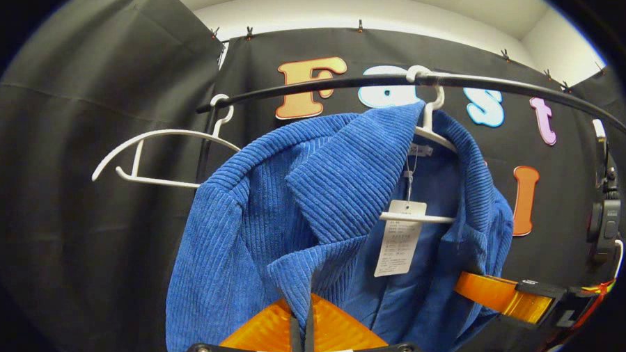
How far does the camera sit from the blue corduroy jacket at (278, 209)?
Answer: 5.9 in.
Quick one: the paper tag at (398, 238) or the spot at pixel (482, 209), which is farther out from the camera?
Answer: The paper tag at (398, 238).
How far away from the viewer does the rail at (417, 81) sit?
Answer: 8.4 in.
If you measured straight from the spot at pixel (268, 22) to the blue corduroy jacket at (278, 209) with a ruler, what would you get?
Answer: 47.3 in.
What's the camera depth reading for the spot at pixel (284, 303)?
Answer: 4.3 in.
